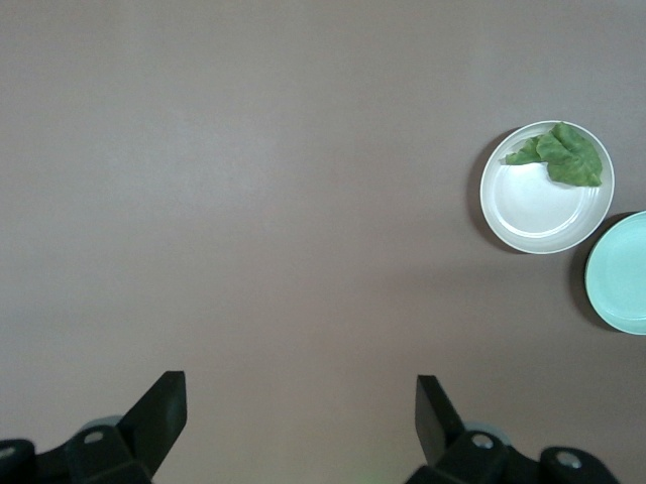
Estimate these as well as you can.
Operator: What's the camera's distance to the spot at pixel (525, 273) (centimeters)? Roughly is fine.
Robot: About 62 cm
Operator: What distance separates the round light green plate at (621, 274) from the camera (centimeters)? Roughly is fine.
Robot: About 61 cm
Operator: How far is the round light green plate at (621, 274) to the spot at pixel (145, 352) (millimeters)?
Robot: About 783 mm
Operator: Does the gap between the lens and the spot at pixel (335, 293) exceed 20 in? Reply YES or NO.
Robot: YES
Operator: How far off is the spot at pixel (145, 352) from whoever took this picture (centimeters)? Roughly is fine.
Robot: About 66 cm
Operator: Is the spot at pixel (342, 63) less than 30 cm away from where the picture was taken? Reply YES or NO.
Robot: NO
